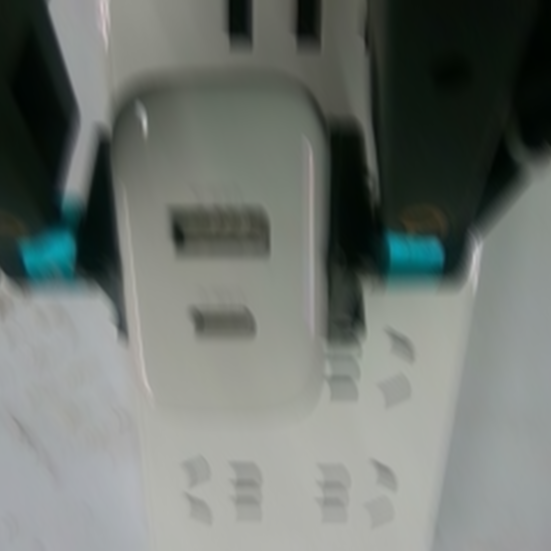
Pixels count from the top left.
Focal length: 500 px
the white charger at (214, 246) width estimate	33 mm
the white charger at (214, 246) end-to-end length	58 mm
